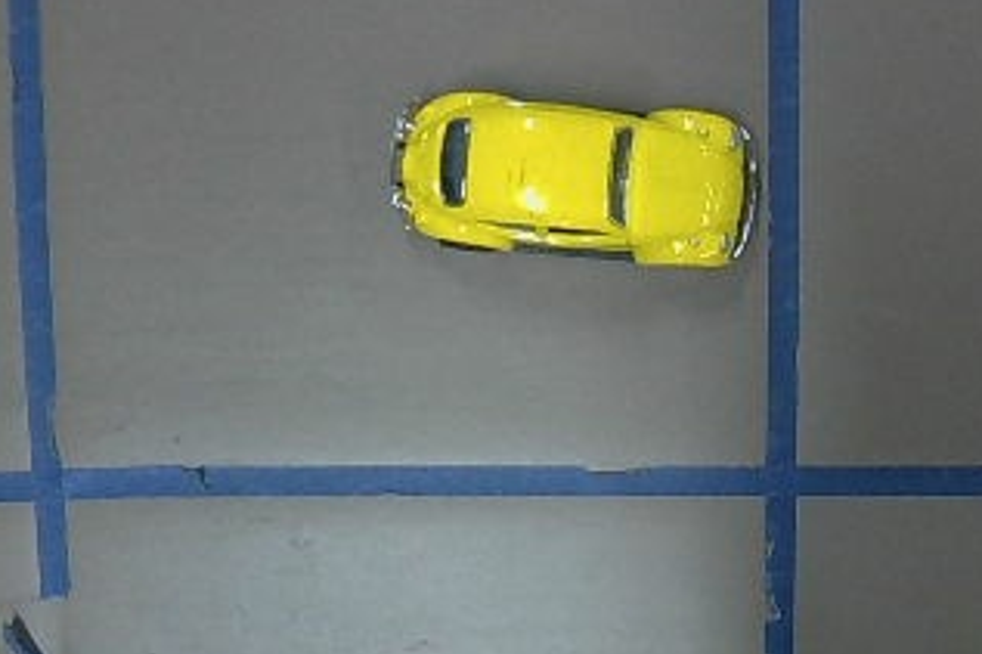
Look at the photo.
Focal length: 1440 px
The distance between the camera and the car at <500, 172> comes out to 428 mm.
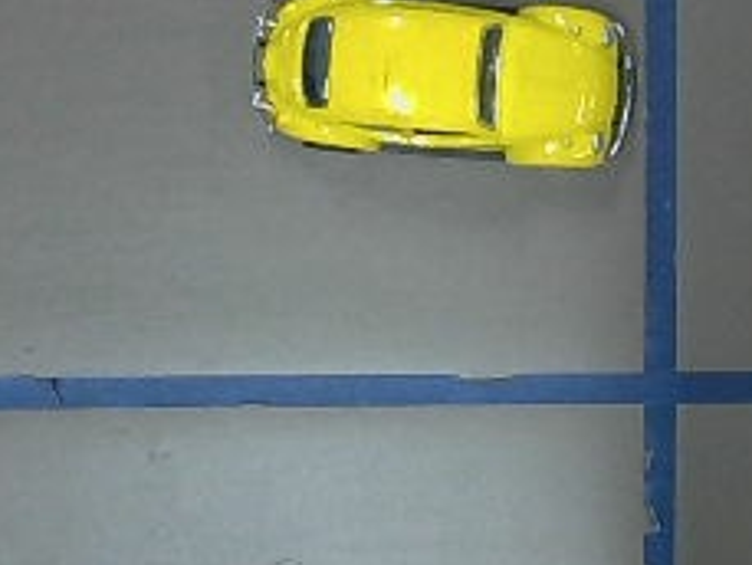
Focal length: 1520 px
The distance between the camera and the car at <362, 70> comes out to 438 mm.
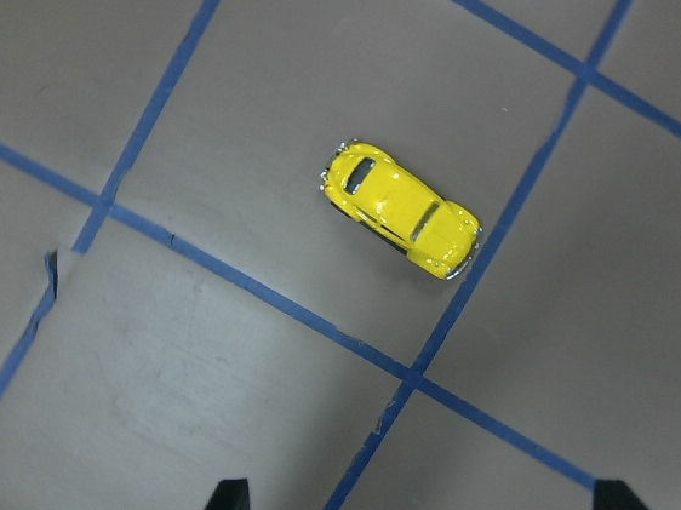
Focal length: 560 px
The distance between the camera and the car at <365, 184> comes out to 351 mm.
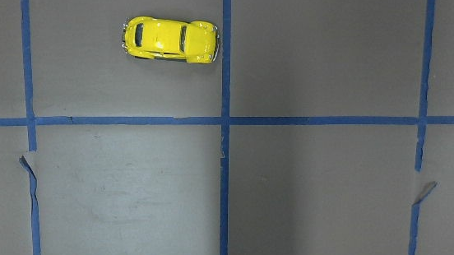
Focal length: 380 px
The distance between the camera and the car at <150, 38> comes out to 428 mm.
